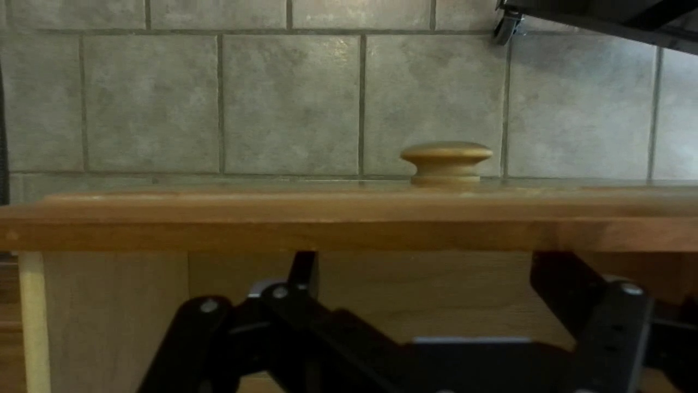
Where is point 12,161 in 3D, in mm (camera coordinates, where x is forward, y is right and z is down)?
(918, -776, -84)

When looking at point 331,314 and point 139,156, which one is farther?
point 139,156

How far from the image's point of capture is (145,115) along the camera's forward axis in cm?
89.4

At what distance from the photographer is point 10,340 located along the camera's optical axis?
52.5cm

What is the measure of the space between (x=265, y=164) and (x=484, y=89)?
50.2cm

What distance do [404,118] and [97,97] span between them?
68.7 centimetres

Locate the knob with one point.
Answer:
(446, 160)

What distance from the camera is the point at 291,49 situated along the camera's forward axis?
865mm

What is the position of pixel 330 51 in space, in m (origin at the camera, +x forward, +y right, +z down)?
(0.862, -0.045, -0.317)

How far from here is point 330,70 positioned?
866mm

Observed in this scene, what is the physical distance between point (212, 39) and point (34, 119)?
0.45 meters

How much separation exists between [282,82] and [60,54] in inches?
19.80

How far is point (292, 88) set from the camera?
873 mm

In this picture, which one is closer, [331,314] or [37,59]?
[331,314]

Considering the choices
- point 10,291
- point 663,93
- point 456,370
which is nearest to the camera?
point 456,370

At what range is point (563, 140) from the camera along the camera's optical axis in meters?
0.86

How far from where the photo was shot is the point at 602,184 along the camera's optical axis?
865mm

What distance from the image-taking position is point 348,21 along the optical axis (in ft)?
2.80
